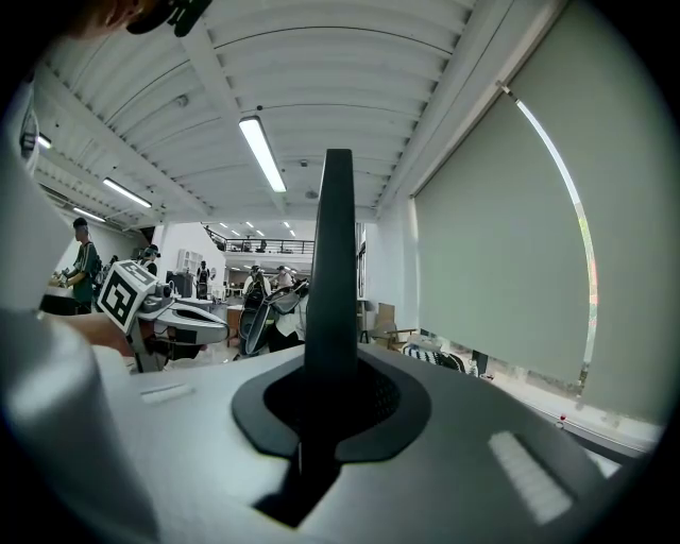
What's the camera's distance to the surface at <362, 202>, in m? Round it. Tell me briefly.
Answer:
About 3.0 meters.
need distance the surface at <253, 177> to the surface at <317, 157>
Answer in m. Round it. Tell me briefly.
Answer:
Around 1.1 meters.
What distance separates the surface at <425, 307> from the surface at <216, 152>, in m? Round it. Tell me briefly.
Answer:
Looks like 3.4 meters.
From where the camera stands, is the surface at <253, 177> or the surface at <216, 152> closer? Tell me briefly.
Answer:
The surface at <216, 152>.
